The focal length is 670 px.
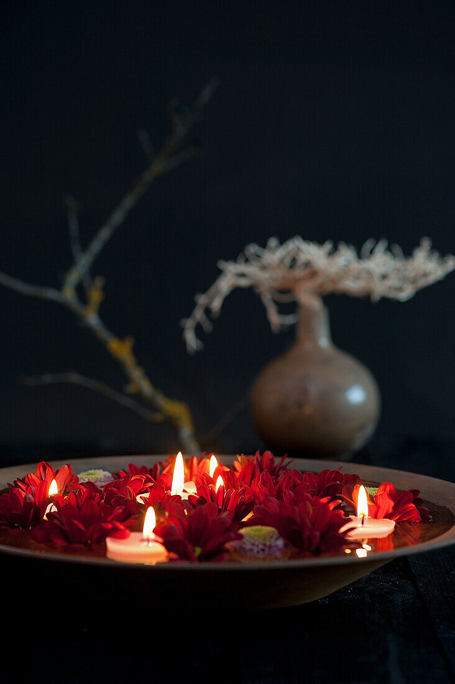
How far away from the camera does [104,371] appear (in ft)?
5.58

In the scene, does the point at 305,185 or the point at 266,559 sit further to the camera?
the point at 305,185

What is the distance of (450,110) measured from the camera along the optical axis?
1667 millimetres

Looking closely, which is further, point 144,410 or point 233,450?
point 144,410

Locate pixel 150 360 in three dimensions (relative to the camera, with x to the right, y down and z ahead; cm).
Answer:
(-19, 5, 168)

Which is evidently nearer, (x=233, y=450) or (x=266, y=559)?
(x=266, y=559)

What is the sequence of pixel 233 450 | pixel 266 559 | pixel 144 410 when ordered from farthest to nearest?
pixel 144 410, pixel 233 450, pixel 266 559

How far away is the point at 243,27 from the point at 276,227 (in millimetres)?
499

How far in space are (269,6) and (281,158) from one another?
37cm

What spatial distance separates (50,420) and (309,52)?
1.13 meters

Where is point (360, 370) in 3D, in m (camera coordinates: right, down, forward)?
(0.22, 0.05, 1.08)

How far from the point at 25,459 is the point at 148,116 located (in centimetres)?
95

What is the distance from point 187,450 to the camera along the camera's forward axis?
4.06 ft

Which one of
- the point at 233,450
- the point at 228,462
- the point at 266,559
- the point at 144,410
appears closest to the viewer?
the point at 266,559

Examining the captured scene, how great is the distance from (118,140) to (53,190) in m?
0.21

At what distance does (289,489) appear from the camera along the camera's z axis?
1.61ft

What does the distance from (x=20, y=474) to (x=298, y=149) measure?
49.9 inches

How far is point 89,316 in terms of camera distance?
3.79 ft

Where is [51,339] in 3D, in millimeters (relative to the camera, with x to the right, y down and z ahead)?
(-448, -7, 1694)

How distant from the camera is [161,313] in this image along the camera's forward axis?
5.51 feet

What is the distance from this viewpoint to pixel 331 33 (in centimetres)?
166

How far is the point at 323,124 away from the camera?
1664 mm

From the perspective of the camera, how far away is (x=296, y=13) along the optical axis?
1.65 metres
